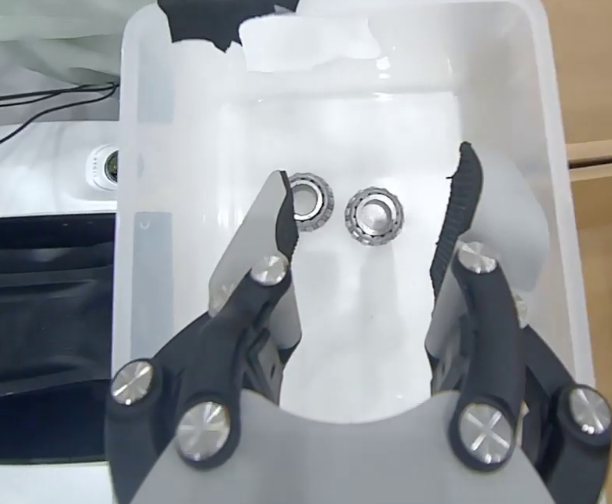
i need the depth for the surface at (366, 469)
Approximately 6.1 centimetres.
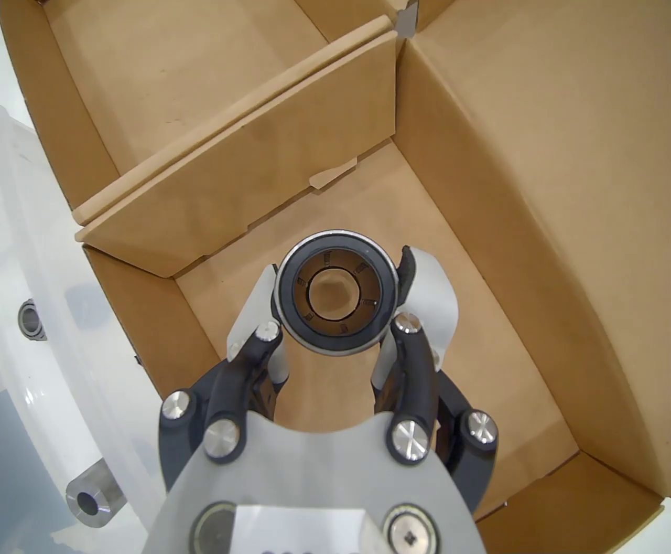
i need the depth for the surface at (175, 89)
Approximately 19.6 centimetres.
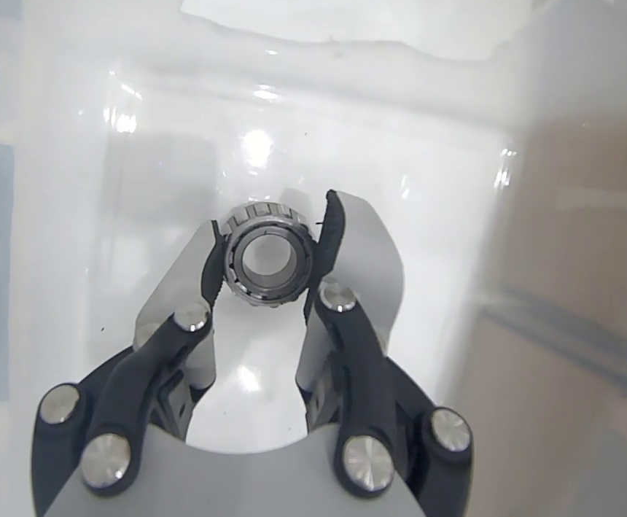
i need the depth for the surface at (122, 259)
Approximately 13.1 centimetres.
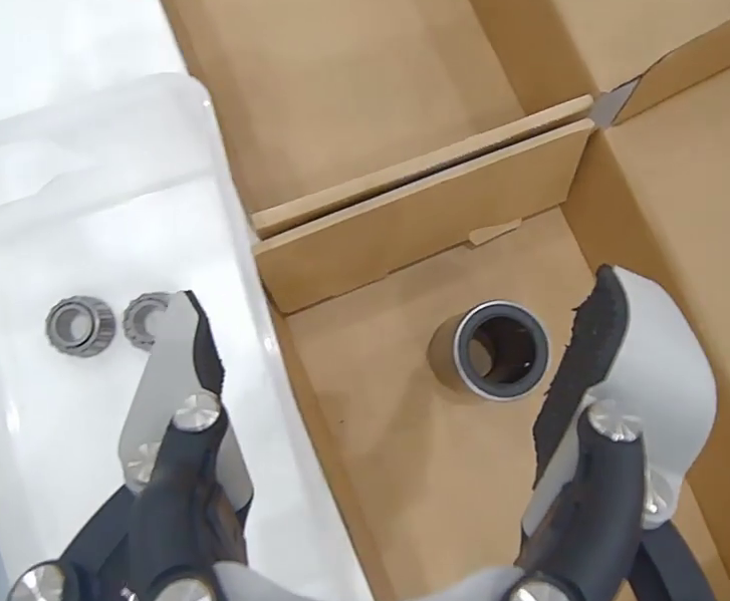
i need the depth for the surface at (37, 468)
Approximately 30.0 centimetres.
